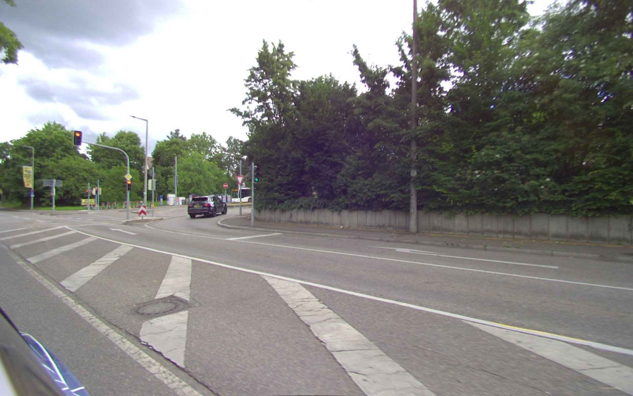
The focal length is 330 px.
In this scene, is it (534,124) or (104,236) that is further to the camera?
(104,236)

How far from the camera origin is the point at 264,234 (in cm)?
1449

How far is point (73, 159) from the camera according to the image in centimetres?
6454

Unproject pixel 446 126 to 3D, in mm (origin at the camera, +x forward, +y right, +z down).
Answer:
(12050, 4956, -2500)

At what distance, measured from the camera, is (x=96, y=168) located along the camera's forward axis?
65.7 m

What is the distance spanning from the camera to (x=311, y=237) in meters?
12.9

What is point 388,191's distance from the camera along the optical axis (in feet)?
45.5

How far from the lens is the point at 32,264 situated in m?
7.70

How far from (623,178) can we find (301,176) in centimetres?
1349

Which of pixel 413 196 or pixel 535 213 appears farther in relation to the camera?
pixel 413 196

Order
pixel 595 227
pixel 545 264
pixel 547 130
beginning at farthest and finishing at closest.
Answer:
pixel 547 130 → pixel 595 227 → pixel 545 264

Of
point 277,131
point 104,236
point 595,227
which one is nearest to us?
point 595,227

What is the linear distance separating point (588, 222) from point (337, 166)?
9795 mm

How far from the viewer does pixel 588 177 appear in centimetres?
961

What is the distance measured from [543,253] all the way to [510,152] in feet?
11.2

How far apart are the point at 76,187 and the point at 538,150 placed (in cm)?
7375

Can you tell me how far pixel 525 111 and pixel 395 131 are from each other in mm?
4951

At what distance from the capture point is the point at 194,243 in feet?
37.4

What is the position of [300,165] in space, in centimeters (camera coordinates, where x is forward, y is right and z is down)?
(1735, -59, -161)

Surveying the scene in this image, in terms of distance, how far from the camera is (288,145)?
55.7 ft

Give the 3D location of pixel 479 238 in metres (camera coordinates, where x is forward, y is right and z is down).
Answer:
(11.04, 5.64, 1.36)

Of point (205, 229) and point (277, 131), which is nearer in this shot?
point (205, 229)

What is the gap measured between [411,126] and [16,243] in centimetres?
1640
